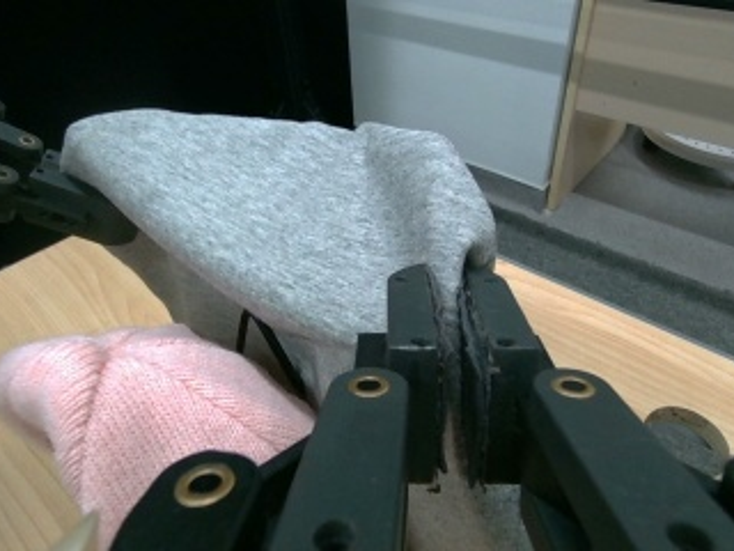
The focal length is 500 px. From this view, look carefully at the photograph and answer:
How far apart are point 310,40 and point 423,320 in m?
1.450

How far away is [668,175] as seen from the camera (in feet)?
5.078

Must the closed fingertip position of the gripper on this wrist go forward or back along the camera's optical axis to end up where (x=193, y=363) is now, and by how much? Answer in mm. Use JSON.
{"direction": "forward", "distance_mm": 28}

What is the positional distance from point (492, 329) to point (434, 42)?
1.510m

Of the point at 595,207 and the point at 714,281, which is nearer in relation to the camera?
the point at 714,281

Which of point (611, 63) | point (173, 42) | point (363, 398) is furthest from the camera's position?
point (173, 42)

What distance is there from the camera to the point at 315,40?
1365mm

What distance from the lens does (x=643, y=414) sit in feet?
1.033

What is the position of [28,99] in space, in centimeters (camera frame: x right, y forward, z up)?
(-76.7, 117.8, 40.0)

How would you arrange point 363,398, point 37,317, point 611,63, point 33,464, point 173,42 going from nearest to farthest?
point 363,398, point 33,464, point 37,317, point 611,63, point 173,42

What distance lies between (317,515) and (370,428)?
0.048 feet

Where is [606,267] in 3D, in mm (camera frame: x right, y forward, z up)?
(630, 1263, 21)

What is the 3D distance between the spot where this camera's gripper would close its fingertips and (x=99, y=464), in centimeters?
8.7

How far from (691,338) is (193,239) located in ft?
3.992

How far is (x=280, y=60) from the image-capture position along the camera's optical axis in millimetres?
1405

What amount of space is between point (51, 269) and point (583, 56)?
3.969 feet

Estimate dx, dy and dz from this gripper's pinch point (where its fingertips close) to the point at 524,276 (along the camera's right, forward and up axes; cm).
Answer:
(12.0, 31.1, 0.7)

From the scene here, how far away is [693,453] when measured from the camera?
294mm

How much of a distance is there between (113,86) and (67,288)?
1.024 m

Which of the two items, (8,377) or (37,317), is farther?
(37,317)

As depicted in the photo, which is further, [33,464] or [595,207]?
[595,207]

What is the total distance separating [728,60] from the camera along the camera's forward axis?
987 mm

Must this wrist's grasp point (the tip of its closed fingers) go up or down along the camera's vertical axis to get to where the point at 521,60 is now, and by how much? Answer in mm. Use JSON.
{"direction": "up", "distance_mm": 568}

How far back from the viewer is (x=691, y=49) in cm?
102.1

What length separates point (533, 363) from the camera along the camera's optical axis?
0.253 ft

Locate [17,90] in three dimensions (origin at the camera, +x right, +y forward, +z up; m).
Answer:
(-0.774, 1.152, 0.410)

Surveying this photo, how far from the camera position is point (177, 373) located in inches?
5.26
